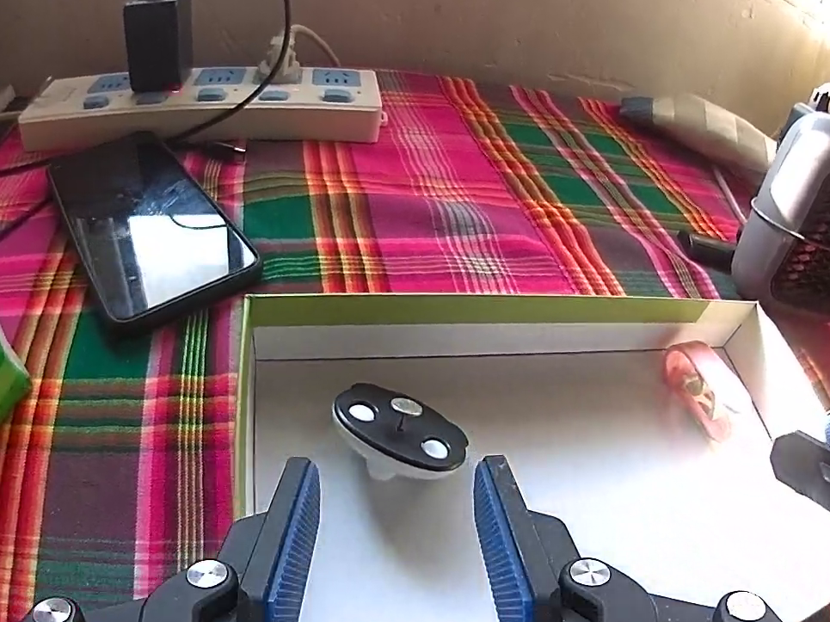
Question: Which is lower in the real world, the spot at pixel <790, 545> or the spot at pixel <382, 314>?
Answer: the spot at pixel <790, 545>

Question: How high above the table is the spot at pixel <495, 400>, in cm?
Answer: around 0.0 centimeters

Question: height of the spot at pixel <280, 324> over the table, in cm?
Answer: around 2.3 centimeters

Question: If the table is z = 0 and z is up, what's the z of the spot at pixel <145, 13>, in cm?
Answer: around 8.4 centimeters

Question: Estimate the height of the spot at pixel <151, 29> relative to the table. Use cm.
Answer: around 7.3 centimeters

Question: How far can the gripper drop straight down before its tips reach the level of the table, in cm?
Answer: around 4.6 centimeters

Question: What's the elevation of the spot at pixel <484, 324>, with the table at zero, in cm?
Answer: around 2.1 centimeters

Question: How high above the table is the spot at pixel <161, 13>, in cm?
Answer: around 8.3 centimeters

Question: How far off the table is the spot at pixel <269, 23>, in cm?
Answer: around 3.4 centimeters

